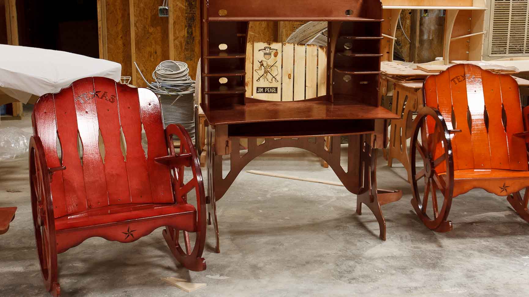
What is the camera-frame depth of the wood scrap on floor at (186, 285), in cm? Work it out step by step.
Edges: (161, 278), (205, 286)
Real size across the view ≈ 26.3 cm
Size in the image = √((205 − 161)² + (286 − 278)²) = 45 px
Focal length ≈ 600 px
Distance from the camera = focal length × real size ÷ size in the image = 600 × 26.3 ÷ 45 = 350.7 cm
